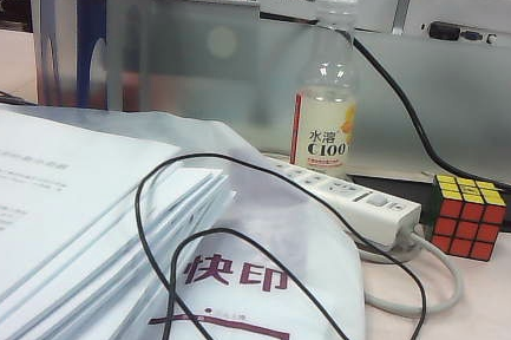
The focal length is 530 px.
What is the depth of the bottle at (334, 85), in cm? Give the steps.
Physical span ≈ 5.6 cm
Endpoints: (301, 81), (355, 89)
Span in pixels = √((355 − 301)² + (89 − 81)²) = 55 px
Depth = focal length × physical span ÷ span in pixels = 530 × 5.6 ÷ 55 = 54.0 cm
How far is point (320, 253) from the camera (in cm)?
41.4
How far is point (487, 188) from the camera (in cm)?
51.4
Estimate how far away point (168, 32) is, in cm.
61.0
